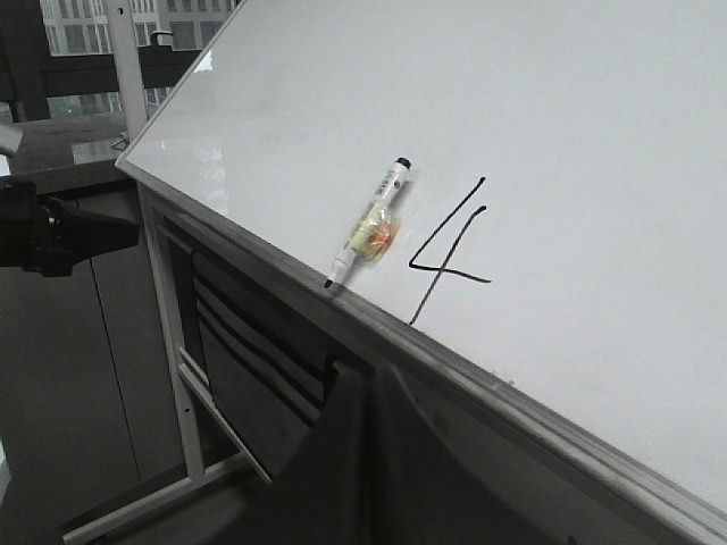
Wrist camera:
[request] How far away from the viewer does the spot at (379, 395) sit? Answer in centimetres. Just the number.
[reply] 9.9
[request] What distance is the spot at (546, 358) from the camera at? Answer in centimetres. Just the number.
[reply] 34.5
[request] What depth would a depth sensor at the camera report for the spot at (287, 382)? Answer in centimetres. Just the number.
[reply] 69.7
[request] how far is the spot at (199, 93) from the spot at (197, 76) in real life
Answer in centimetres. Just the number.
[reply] 5.6
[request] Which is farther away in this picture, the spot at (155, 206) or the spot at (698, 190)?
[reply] spot at (155, 206)
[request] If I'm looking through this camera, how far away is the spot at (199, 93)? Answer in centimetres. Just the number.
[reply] 87.7
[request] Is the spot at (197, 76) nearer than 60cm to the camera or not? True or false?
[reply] false
